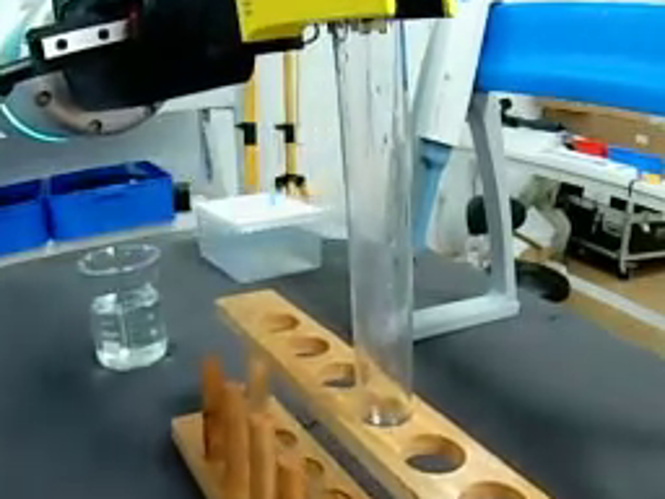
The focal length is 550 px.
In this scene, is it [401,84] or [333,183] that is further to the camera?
[333,183]

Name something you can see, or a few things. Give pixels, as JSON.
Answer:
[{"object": "clear glass test tube", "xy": [370, 110]}]

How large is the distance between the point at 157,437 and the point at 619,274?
3.305 metres

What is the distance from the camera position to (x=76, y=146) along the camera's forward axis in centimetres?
208.3

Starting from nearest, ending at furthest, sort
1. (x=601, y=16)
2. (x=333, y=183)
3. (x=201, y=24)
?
(x=201, y=24)
(x=601, y=16)
(x=333, y=183)

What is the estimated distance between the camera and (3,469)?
0.887 feet

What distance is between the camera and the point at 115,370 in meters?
0.391

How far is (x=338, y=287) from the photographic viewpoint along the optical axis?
55.6 centimetres

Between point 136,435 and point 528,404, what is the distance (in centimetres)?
26.1

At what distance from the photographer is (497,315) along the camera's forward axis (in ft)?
1.575

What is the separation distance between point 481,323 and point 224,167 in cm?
198.7

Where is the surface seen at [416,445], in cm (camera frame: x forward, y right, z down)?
(17.7, 2.9, 6.6)

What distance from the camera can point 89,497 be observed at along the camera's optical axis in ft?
0.830

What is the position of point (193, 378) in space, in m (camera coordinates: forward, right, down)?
(0.378, -0.100, 0.091)

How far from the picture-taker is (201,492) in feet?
0.860

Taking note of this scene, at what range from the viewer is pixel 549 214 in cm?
306.8

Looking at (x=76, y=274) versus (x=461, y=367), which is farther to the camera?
(x=76, y=274)

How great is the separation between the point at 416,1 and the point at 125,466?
276 mm
